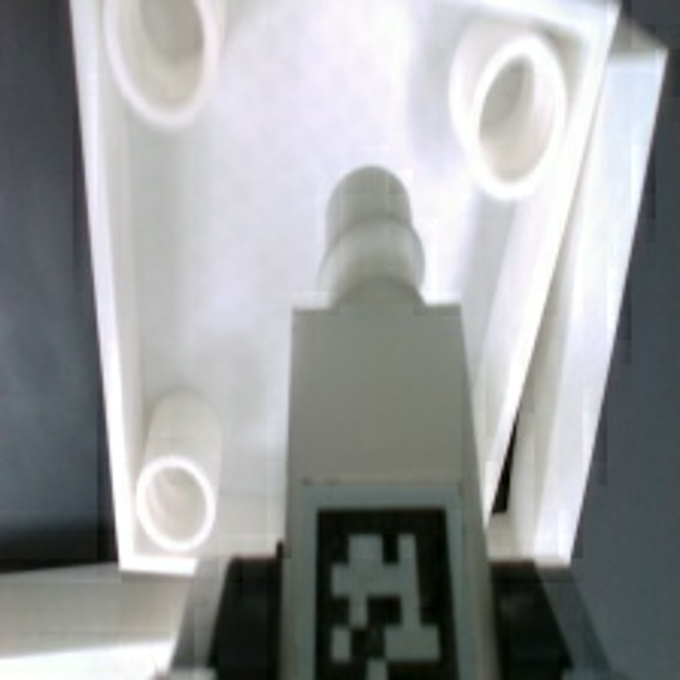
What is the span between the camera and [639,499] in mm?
265

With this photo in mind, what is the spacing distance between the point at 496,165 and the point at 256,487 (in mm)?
142

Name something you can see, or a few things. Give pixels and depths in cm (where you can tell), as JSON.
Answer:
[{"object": "white tabletop panel", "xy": [305, 122], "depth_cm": 18.3}, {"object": "held leg", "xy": [380, 426]}]

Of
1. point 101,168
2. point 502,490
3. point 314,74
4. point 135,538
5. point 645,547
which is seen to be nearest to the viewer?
point 101,168

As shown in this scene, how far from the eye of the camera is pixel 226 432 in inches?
8.96

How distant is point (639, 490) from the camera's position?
263mm

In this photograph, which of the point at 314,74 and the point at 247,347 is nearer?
the point at 314,74

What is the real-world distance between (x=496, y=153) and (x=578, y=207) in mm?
32

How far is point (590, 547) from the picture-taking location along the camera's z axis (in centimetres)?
27.5

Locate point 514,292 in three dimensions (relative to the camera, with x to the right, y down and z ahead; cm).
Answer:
(7.0, -1.0, 19.8)

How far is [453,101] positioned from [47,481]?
213 mm

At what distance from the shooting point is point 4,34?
0.554 feet

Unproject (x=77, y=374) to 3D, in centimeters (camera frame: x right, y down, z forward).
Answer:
(-12.0, 1.0, 21.6)

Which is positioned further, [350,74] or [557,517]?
[557,517]

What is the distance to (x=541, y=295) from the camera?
187mm

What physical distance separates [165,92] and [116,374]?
0.212 ft

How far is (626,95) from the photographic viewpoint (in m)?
0.16

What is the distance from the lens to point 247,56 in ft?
0.57
